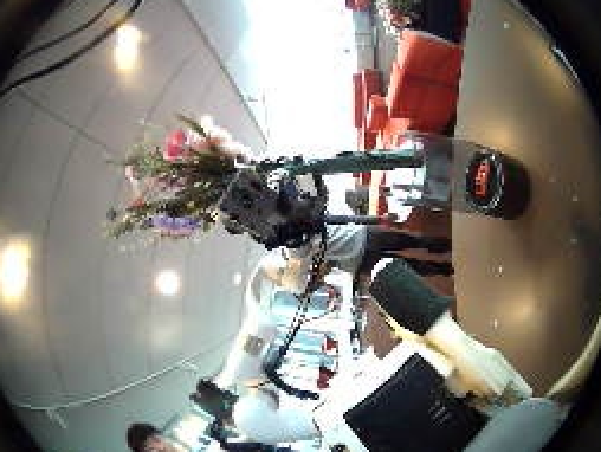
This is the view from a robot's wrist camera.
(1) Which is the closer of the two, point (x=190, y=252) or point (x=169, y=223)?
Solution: point (x=169, y=223)
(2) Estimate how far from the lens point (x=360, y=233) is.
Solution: 114cm
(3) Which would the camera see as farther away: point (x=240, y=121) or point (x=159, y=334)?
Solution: point (x=240, y=121)
